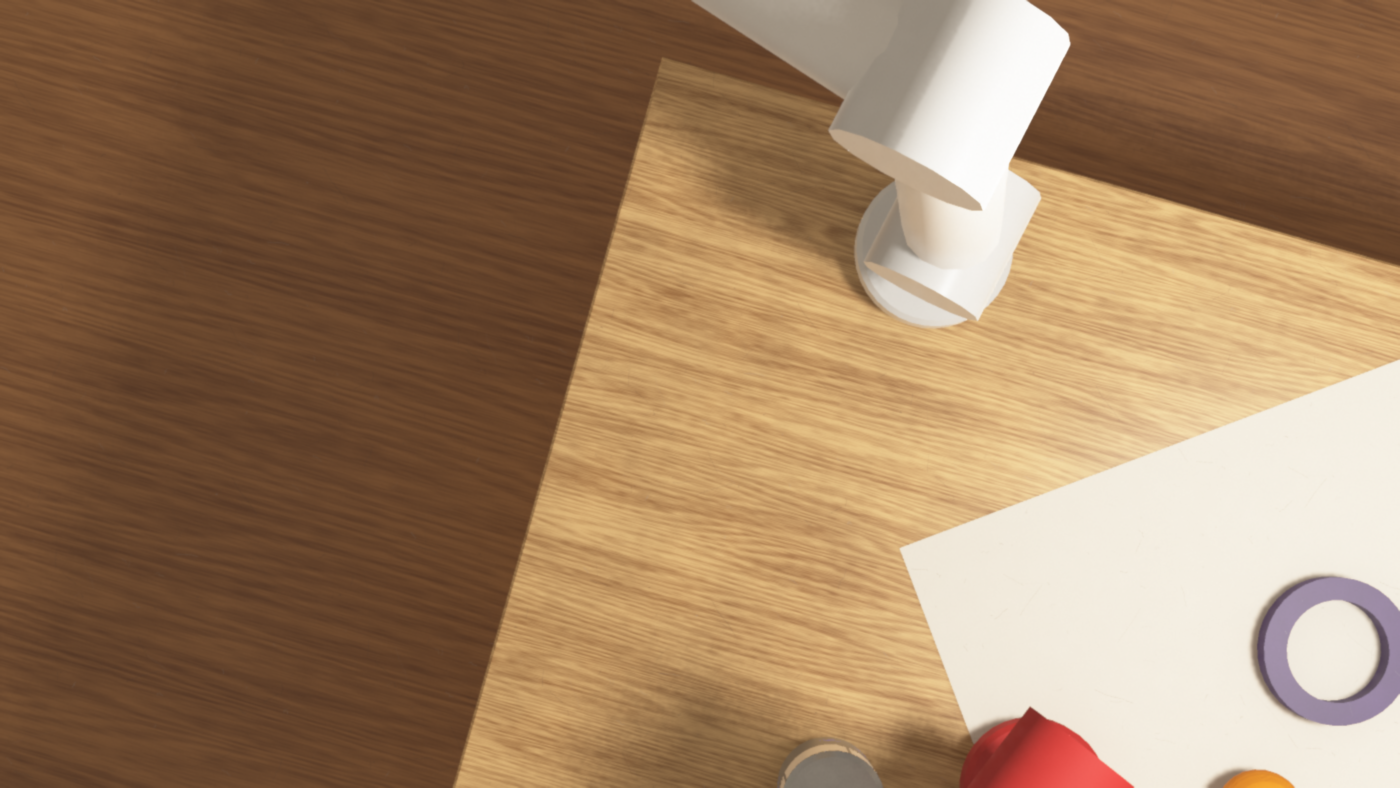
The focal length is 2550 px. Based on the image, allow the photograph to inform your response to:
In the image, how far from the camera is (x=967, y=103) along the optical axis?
4.129ft

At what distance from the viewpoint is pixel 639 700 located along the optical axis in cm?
191.8

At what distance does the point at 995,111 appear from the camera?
49.82 inches

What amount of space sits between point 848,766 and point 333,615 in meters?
0.918

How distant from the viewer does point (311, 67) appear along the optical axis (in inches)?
102.84

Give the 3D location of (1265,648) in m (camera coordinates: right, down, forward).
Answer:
(0.419, 0.189, 1.895)

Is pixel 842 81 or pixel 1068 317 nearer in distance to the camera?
pixel 842 81

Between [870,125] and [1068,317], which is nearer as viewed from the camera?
[870,125]

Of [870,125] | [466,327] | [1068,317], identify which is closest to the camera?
[870,125]

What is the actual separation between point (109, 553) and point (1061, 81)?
1.082m

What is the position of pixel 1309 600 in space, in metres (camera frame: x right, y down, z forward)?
(0.452, 0.153, 1.896)

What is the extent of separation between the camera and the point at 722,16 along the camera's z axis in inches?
52.68

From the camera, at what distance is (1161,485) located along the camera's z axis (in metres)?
1.923

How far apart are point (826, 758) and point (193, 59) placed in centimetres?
117.4

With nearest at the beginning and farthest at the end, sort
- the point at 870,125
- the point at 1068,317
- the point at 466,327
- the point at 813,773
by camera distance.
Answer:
the point at 870,125, the point at 813,773, the point at 1068,317, the point at 466,327

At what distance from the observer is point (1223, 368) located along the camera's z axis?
1928 millimetres

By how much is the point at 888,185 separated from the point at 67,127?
3.493 feet

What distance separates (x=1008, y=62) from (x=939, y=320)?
25.22 inches

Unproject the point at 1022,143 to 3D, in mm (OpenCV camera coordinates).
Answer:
(329, -256, 2609)

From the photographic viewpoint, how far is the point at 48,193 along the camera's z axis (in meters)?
2.607

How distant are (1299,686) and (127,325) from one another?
4.201 feet

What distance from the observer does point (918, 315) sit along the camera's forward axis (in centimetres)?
189.4

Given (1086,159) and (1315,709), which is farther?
(1086,159)
